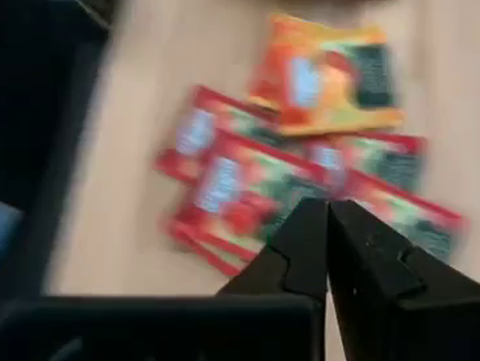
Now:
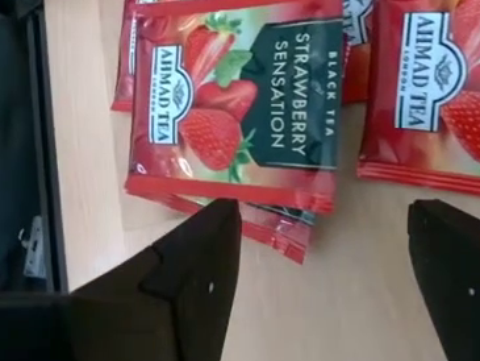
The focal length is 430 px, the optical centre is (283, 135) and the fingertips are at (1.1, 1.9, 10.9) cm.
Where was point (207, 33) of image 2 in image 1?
[256, 163]
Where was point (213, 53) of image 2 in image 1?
[257, 176]
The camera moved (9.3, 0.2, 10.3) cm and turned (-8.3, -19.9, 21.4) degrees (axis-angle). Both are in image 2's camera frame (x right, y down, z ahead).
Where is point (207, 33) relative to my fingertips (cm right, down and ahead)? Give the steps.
Same point in image 1: (256, 163)
Lens distortion: small
Corrected for the turn = (256, 163) rotated by (8.3, 19.9, -21.4) degrees = (406, 81)
Disparity in x = 406 − 207 = 199 px
Pixels from centre = 406 − 283 = 123 px
Depth = (focal length × move right − pixels from centre × move ahead) / disparity = (430 × 9.3 − 123 × 10.3) / 199 = (3999 − 1266.9) / 199 = 2732.1 / 199 = 13.7 cm
Right of the camera = (x − centre x) × depth / focal length = (207 − 283) × 13.7 / 430 = -2.4 cm
Down from the camera = (y − centre y) × depth / focal length = (33 − 135) × 13.7 / 430 = -3.2 cm
From the fingertips = (right, down, depth) − fingertips = (-2.4, -3.2, 13.7) − (1.1, 1.9, 10.9) = (-3.5, -5.1, 2.8) cm
If I closed now, would that point be between the fingertips? no
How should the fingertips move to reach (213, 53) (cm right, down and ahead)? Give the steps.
Same point in image 1: (257, 176)
Lens distortion: small
Corrected for the turn = (257, 176) rotated by (8.3, 19.9, -21.4) degrees = (412, 93)
Disparity in x = 412 − 213 = 199 px
Pixels from centre = 412 − 283 = 129 px
Depth = (focal length × move right − pixels from centre × move ahead) / disparity = (430 × 9.3 − 129 × 10.3) / 199 = (3999 − 1328.7) / 199 = 2670.3 / 199 = 13.4 cm
Right of the camera = (x − centre x) × depth / focal length = (213 − 283) × 13.4 / 430 = -2.2 cm
Down from the camera = (y − centre y) × depth / focal length = (53 − 135) × 13.4 / 430 = -2.6 cm
From the fingertips = (right, down, depth) − fingertips = (-2.2, -2.6, 13.4) − (1.1, 1.9, 10.9) = (-3.3, -4.5, 2.5) cm
If I closed now, would that point be between the fingertips? no
